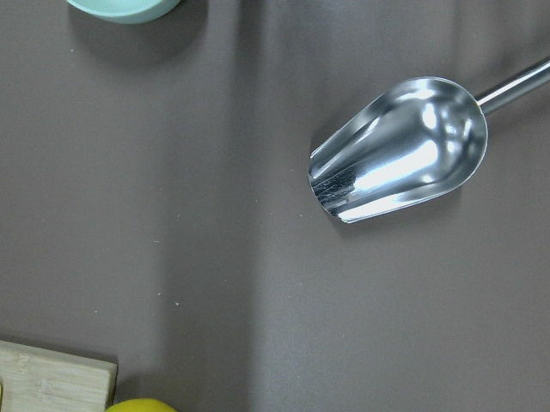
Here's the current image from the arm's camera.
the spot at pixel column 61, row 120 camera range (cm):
37.6
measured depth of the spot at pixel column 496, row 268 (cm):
35.1
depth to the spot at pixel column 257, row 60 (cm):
36.3
